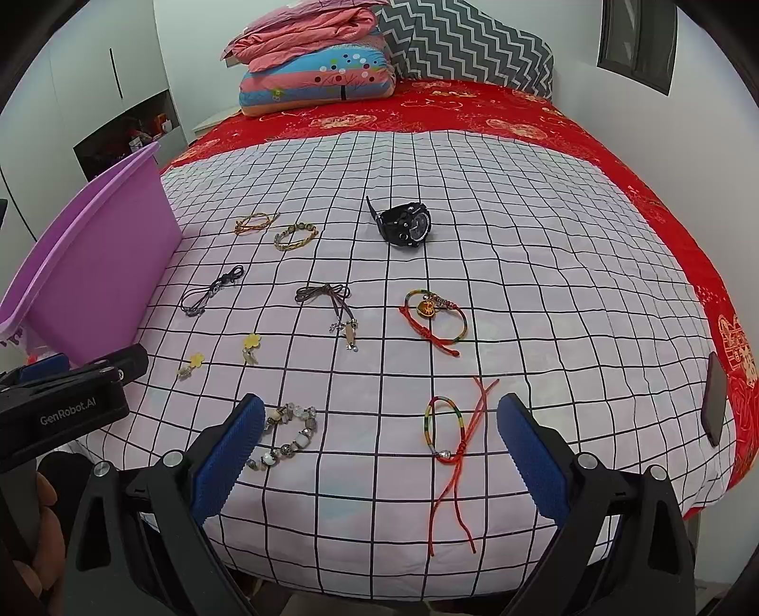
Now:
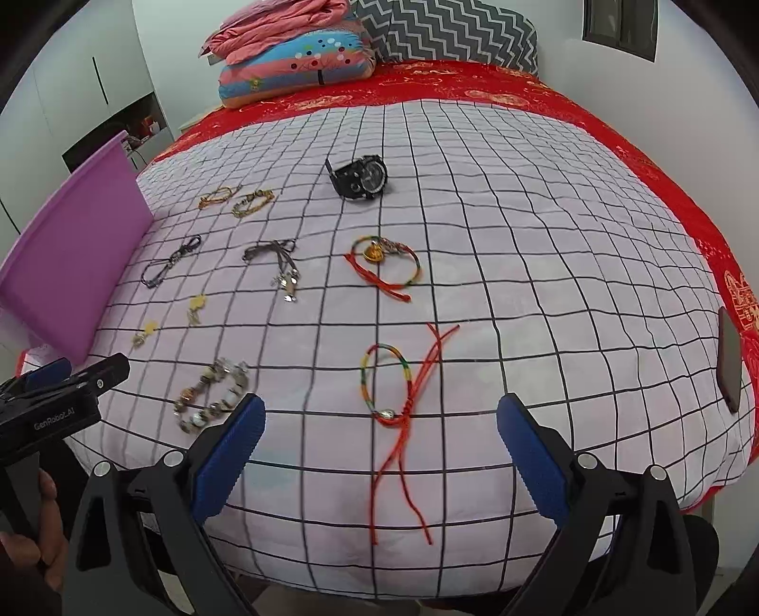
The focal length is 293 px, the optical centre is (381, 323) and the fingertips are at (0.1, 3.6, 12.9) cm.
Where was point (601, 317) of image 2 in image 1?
[609, 371]
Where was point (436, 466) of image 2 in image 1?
[481, 493]
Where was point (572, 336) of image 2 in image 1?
[585, 388]
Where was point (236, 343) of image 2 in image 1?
[300, 387]
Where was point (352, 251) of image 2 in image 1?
[405, 304]
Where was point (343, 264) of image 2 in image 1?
[397, 316]
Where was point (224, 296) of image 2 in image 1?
[281, 338]
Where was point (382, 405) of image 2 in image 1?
[441, 447]
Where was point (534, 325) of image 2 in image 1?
[557, 379]
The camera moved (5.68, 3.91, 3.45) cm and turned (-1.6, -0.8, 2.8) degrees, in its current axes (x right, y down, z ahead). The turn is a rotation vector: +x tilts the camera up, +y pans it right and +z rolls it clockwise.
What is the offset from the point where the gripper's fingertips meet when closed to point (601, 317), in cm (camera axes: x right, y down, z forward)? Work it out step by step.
Same point in image 1: (609, 371)
Lens distortion: too large to triangulate
Depth by eye ≈ 21.0 cm
Right of the camera ≈ 20.0 cm
Down from the camera ≈ -0.5 cm
From the fingertips = (right, down, depth) - fingertips = (20.0, -0.5, 21.0) - (0.1, 3.6, 12.9) = (19.9, -4.1, 8.1) cm
Between the fingers? no
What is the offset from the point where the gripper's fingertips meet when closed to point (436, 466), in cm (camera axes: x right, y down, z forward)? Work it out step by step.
Same point in image 1: (481, 493)
Lens distortion: too large to triangulate
Depth by eye ≈ 17.1 cm
Right of the camera ≈ 3.6 cm
Down from the camera ≈ 9.3 cm
From the fingertips = (right, down, depth) - fingertips = (3.6, 9.3, 17.1) - (0.1, 3.6, 12.9) = (3.5, 5.7, 4.2) cm
Between the fingers? no
